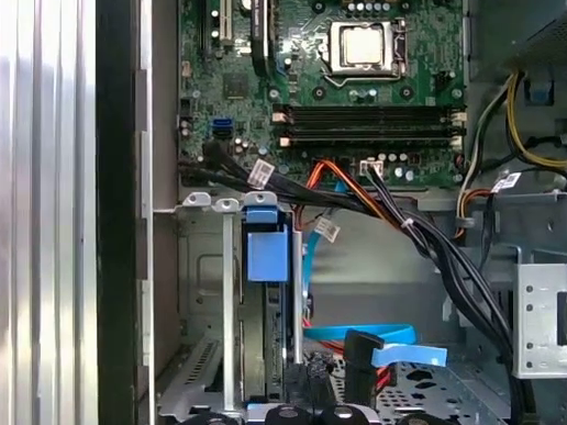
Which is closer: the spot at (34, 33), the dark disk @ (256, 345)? The dark disk @ (256, 345)
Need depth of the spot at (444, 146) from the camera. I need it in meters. 0.370 m
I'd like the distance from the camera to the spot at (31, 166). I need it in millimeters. 392 mm
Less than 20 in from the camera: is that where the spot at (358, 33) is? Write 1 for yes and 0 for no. 1
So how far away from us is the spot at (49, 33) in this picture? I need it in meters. 0.391 m
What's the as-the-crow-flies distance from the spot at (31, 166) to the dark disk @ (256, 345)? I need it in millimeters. 289 mm
